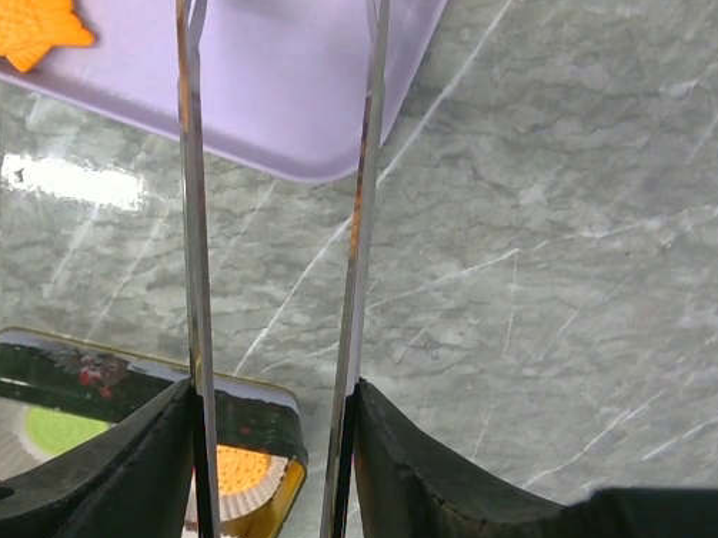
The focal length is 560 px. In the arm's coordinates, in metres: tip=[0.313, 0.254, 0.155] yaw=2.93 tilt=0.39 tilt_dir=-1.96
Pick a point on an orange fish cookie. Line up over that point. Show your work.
Orange fish cookie: at (14, 22)
Spot straight below the gripper: (265, 225)
Error right in the picture ~ -0.092 m
Error up in the picture ~ 0.089 m
Picture right, in the arm's axes = (cos(yaw), sin(yaw)) = (cos(2.93), sin(2.93)) = (-0.978, 0.210)
Picture up, in the arm's axes = (-sin(yaw), cos(yaw)) = (-0.210, -0.978)
Move = error right * picture right + error up * picture up = -0.092 * (-0.978, 0.210) + 0.089 * (-0.210, -0.978) = (0.071, -0.106) m
New position = tip + move = (0.313, 0.254) + (0.071, -0.106) = (0.384, 0.148) m
Distance to move = sqrt(0.071**2 + (-0.106)**2) = 0.128 m
Lined up to begin with (within 0.02 m)? 0.128 >= 0.02, so no
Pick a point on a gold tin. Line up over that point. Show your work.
Gold tin: at (30, 367)
Spot straight below the gripper: (265, 225)
Error right in the picture ~ -0.115 m
Error up in the picture ~ -0.056 m
Picture right, in the arm's axes = (cos(yaw), sin(yaw)) = (cos(2.93), sin(2.93)) = (-0.978, 0.210)
Picture up, in the arm's axes = (-sin(yaw), cos(yaw)) = (-0.210, -0.978)
Move = error right * picture right + error up * picture up = -0.115 * (-0.978, 0.210) + (-0.056) * (-0.210, -0.978) = (0.124, 0.031) m
New position = tip + move = (0.313, 0.254) + (0.124, 0.031) = (0.437, 0.285) m
Distance to move = sqrt(0.124**2 + 0.031**2) = 0.128 m
Lined up to begin with (within 0.02 m)? 0.128 >= 0.02, so no
